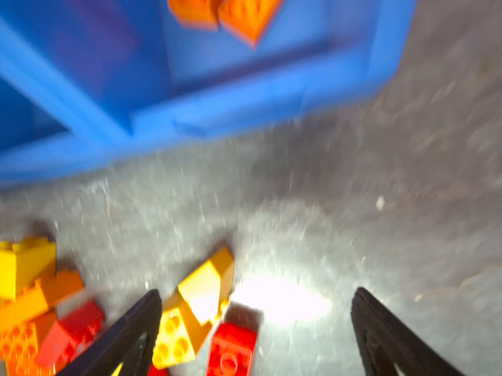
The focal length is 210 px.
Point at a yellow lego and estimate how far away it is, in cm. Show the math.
Pixel: (22, 261)
Edge pixels: (22, 241), (22, 291)
Apparent span = 291 − 241 = 50 px
Real span ≈ 4.2 cm
Depth = focal length × real span ÷ apparent span = 210 × 4.2 ÷ 50 = 17.6 cm
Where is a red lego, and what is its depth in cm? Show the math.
Pixel: (233, 341)
Edge pixels: (210, 347), (253, 356)
Apparent span = √((253 − 210)² + (356 − 347)²) = 44 px
Real span ≈ 3.2 cm
Depth = focal length × real span ÷ apparent span = 210 × 3.2 ÷ 44 = 15.3 cm
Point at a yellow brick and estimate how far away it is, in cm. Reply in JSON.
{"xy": [183, 334], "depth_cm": 14.2}
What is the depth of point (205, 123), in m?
0.124
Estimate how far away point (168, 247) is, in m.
0.185
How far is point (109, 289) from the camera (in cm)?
20.0
